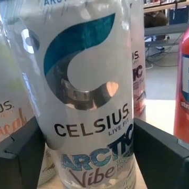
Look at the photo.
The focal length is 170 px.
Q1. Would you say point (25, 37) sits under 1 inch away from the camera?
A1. no

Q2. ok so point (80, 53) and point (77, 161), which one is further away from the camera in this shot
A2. point (77, 161)

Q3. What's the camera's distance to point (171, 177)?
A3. about 2.7 inches

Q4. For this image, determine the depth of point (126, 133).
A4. about 3.4 inches

